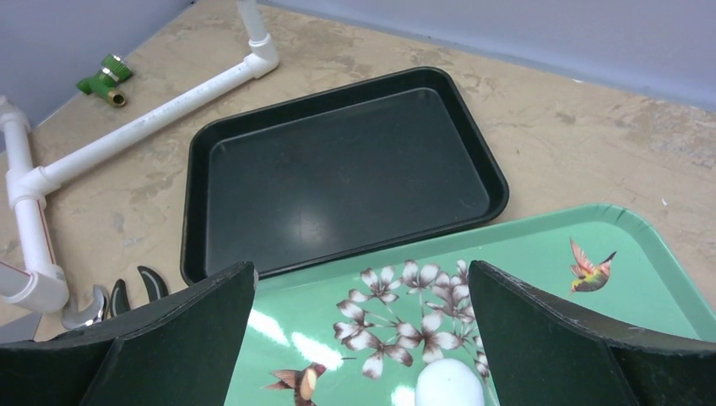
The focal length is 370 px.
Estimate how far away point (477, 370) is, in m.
0.299
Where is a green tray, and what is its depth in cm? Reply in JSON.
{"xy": [649, 296], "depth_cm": 31.0}
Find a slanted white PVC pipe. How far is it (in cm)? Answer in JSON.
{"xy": [43, 295], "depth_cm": 36.9}
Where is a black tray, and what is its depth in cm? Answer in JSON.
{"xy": [351, 171], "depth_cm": 43.2}
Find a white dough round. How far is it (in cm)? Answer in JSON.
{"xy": [448, 385], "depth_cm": 27.9}
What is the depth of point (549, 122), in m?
0.429
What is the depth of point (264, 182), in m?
0.444
